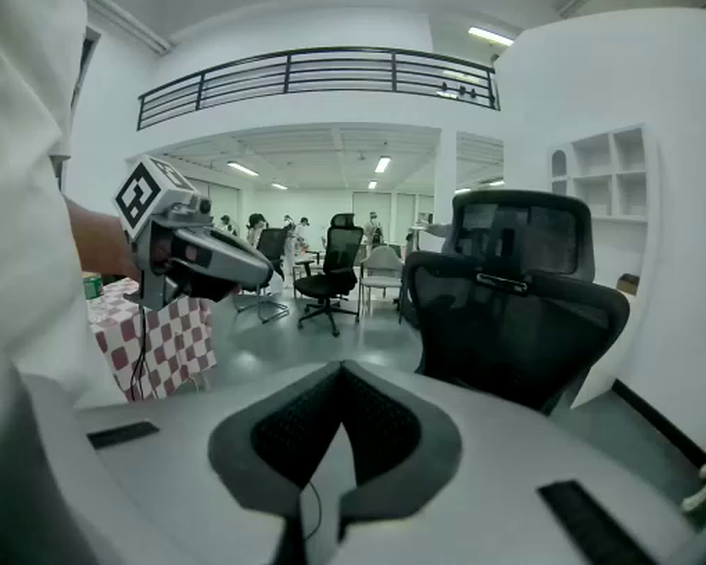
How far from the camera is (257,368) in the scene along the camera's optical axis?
4.884 feet

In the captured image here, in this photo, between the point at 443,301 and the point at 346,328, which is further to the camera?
the point at 346,328

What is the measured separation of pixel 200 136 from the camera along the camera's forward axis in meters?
2.389

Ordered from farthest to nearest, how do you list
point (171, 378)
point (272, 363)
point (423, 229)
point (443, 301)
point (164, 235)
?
point (423, 229)
point (272, 363)
point (171, 378)
point (443, 301)
point (164, 235)

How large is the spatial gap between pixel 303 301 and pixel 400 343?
1.442 metres

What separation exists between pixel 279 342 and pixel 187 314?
0.991 metres

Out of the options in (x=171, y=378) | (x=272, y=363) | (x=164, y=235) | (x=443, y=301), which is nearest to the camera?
(x=164, y=235)

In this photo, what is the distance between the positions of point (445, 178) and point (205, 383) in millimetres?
3284

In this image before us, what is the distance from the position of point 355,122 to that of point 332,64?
107.2 centimetres

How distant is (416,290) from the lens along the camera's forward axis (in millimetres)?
508

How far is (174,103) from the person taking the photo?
214.5 cm

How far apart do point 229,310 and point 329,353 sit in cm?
149.2

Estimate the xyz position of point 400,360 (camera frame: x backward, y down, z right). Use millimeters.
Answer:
(-1677, 640, 385)

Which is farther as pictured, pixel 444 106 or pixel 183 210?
pixel 444 106

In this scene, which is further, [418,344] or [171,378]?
[418,344]

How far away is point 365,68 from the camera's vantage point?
2.100 meters

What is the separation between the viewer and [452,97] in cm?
222.2

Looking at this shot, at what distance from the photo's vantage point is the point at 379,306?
273.4cm

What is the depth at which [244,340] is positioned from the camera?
1.816 metres

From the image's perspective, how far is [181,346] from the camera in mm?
916

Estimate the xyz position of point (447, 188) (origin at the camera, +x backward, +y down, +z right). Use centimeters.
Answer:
(-249.2, -123.0, 126.6)

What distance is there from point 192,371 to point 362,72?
3804mm

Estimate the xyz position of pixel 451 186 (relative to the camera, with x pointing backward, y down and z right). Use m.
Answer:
(-2.483, -1.250, 1.326)
